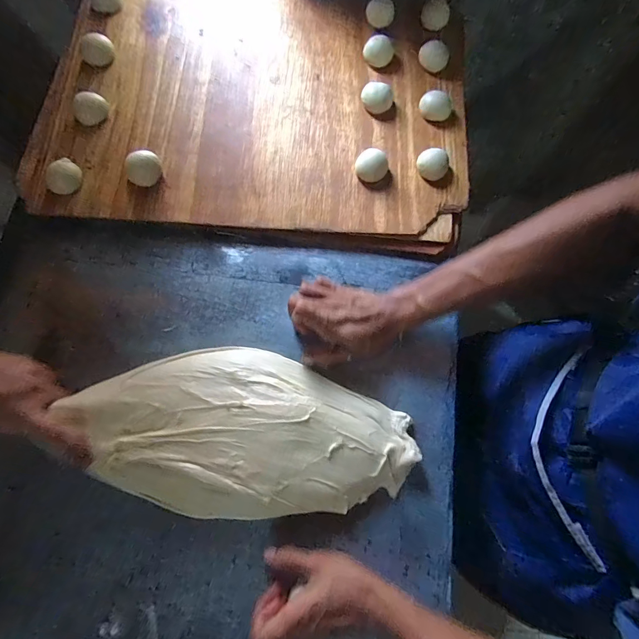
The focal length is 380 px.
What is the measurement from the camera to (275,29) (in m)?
0.600

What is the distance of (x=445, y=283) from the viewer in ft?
1.357

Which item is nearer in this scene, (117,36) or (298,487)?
(298,487)

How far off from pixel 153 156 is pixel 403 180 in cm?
34.2

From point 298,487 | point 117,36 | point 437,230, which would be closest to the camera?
point 298,487

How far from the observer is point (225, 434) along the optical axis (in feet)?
1.352

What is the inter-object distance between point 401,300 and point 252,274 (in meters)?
0.200

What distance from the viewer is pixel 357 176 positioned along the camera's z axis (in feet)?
1.694

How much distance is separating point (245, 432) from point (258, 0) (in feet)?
2.315

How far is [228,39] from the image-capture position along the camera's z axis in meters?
0.595

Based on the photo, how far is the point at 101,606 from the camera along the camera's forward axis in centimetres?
40.1

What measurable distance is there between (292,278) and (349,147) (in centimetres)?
20.6

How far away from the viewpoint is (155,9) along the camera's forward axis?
62.0 cm

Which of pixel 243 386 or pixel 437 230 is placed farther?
pixel 437 230

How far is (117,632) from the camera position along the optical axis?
39.3cm

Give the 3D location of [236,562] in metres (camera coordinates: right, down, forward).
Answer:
(-0.092, 0.269, 0.418)

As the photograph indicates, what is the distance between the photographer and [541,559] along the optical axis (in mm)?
410

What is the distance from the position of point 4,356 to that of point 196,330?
202mm

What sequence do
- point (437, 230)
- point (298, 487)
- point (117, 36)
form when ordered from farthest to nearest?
point (117, 36), point (437, 230), point (298, 487)

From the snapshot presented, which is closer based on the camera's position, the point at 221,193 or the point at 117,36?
the point at 221,193

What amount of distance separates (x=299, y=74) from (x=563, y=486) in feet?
2.083

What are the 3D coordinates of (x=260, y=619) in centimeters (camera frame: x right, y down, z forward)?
(-5.5, 28.2, 35.5)

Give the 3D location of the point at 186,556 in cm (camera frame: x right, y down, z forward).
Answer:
(-14.7, 26.3, 41.6)
